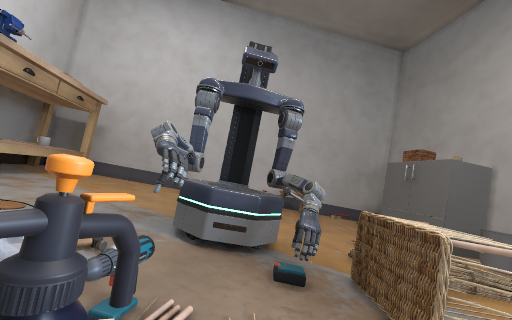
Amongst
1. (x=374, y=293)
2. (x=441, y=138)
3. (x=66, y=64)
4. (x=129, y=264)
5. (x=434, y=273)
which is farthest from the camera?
(x=66, y=64)

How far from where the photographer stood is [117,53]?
3065 millimetres

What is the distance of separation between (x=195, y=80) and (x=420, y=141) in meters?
2.954

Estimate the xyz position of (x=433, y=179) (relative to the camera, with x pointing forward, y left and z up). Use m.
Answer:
(2.211, -1.616, -0.178)

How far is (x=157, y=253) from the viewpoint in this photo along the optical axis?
0.831 metres

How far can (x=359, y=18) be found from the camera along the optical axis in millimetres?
3139

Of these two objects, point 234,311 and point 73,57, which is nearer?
point 234,311

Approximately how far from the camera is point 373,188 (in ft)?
11.408

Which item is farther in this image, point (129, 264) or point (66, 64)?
point (66, 64)

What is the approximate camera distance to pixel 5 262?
7.48 inches

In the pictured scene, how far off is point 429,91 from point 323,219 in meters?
2.079

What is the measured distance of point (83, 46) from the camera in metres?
3.011

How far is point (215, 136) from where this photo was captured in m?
3.190

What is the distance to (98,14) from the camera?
3056 mm

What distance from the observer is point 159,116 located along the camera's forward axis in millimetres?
3100

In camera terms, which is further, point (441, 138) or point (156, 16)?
point (156, 16)

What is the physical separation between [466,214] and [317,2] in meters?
2.790

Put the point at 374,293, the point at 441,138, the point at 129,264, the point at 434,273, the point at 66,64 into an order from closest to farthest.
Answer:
the point at 129,264
the point at 434,273
the point at 374,293
the point at 441,138
the point at 66,64

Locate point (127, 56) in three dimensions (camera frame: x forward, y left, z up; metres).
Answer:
(3.081, 1.631, 1.313)

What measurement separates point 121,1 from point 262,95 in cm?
309.3

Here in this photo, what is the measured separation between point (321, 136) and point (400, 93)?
4.487ft

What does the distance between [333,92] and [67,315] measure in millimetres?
3663

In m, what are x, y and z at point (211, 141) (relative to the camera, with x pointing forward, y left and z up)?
(3.179, 0.583, 0.242)
